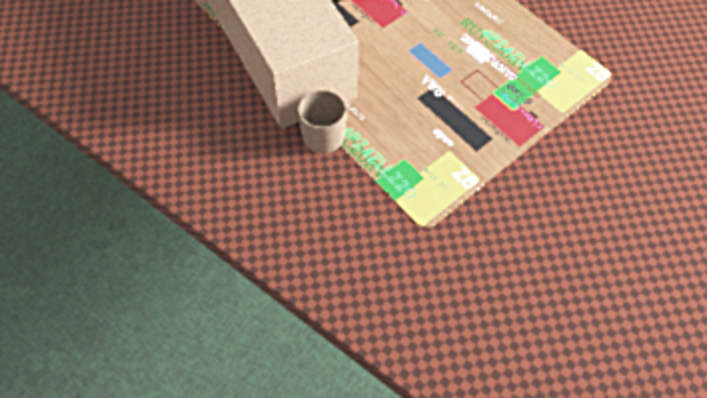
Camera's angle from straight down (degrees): 29
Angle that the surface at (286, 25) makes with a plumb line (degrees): 90
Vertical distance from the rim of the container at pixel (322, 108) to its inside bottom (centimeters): 4.7
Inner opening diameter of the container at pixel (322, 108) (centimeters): 4.7
